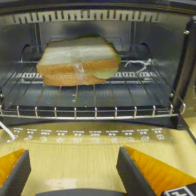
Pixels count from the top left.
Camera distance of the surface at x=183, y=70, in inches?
It's 8.2 in away.
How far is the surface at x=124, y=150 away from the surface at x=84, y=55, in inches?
5.5 in or so.
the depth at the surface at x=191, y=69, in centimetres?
20.2 cm, roughly.
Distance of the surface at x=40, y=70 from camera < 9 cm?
no
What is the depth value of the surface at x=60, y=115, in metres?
0.227 m.
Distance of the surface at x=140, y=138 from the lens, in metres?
The camera is 0.241 m from the surface at x=140, y=138.
